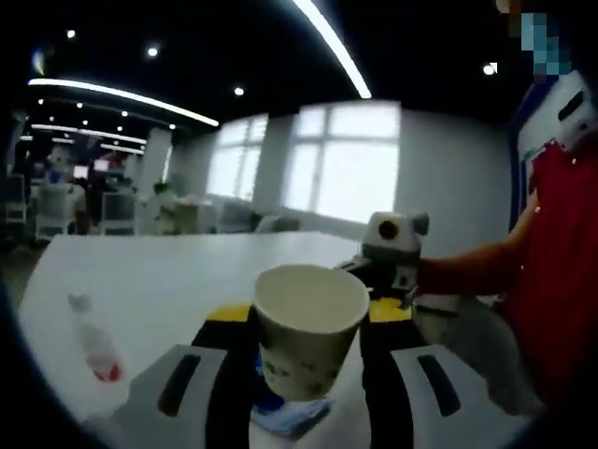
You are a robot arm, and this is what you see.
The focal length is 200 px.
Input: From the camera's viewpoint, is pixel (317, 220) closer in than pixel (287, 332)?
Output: no
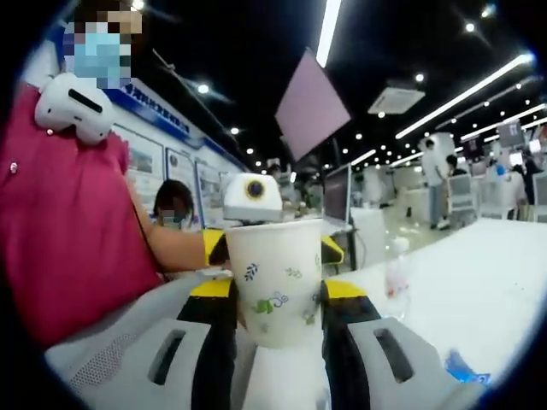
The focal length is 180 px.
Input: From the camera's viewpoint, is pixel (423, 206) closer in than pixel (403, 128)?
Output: yes
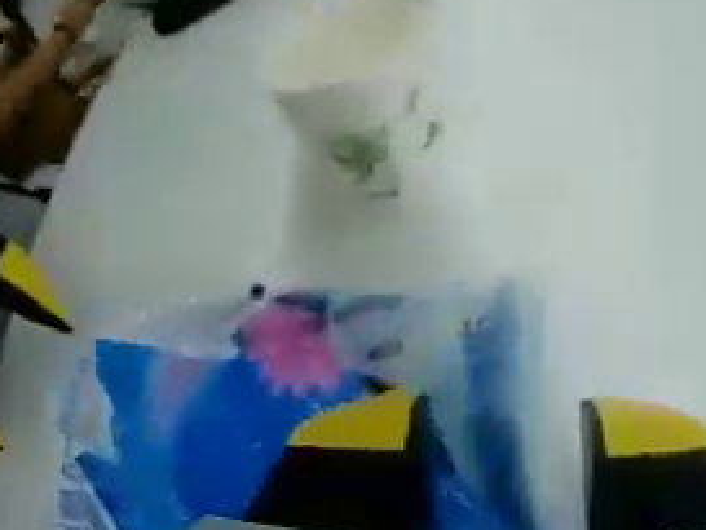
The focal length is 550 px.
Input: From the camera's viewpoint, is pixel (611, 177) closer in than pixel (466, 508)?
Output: no
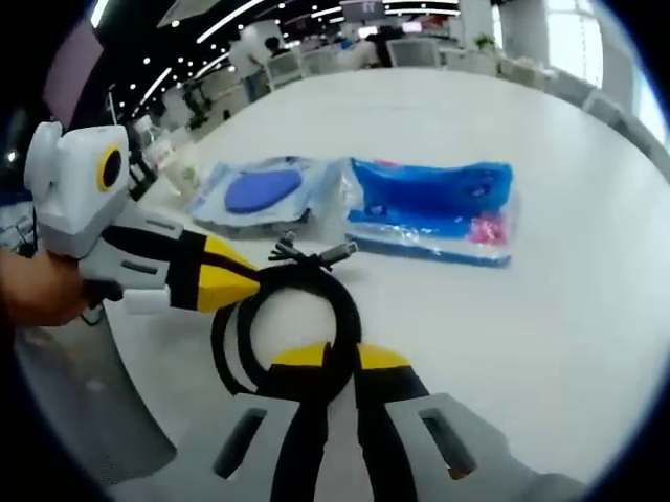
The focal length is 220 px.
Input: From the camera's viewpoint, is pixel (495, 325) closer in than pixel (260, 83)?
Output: yes
